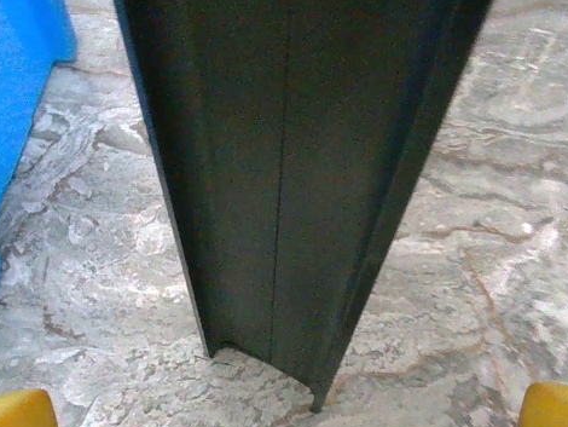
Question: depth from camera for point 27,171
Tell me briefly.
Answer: Measured from the camera, point 27,171 is 207 millimetres away.

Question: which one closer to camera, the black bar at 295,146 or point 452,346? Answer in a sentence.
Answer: The nearer to the camera, of the black bar at 295,146 and point 452,346, is the black bar at 295,146.

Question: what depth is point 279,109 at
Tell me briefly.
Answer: Along the camera's viewing axis, point 279,109 is 69 millimetres out.

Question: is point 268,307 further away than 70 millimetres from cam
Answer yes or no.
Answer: yes

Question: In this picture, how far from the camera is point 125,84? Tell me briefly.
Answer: Point 125,84 appears at a camera distance of 244 millimetres.

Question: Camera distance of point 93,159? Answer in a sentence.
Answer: As far as I can tell, point 93,159 is 212 millimetres from the camera.

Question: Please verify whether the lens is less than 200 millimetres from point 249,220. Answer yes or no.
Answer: yes

